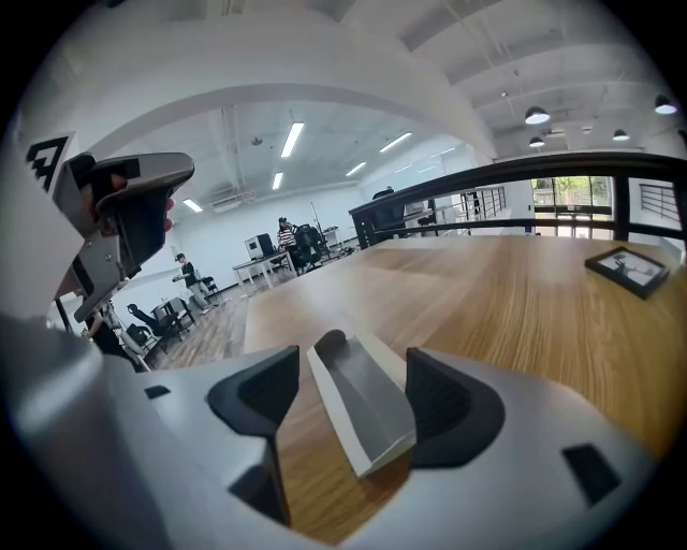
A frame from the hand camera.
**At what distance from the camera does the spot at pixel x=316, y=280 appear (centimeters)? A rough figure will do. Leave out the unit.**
58

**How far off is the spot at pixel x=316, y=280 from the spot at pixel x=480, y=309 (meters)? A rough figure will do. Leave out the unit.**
0.49

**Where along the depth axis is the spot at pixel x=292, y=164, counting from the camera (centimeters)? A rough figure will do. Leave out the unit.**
494

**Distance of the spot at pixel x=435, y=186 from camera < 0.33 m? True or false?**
False

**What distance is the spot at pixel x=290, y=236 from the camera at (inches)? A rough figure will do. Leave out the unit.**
140

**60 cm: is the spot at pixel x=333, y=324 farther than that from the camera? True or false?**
False

